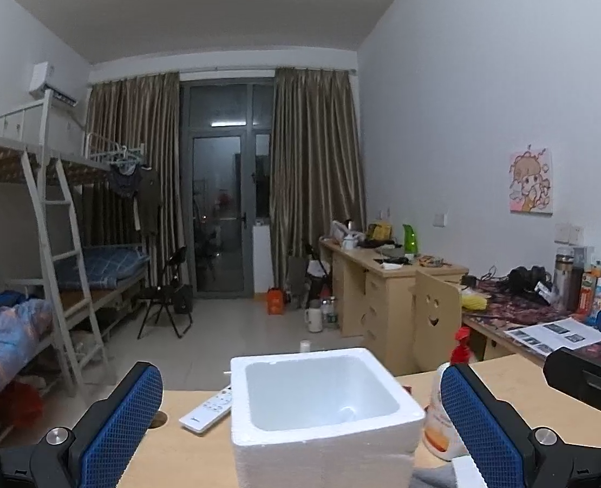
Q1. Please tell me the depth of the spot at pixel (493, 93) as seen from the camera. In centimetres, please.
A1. That's 139.9 centimetres.

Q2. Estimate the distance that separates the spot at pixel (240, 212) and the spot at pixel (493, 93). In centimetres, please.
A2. 282.5 centimetres

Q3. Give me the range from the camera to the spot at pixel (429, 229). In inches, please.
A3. It's roughly 87.0 inches from the lens.

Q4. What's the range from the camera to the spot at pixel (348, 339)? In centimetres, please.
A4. Looks like 252.1 centimetres.

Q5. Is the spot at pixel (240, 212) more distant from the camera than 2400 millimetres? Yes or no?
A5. yes

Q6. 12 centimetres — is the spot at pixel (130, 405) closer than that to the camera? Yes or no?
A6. yes

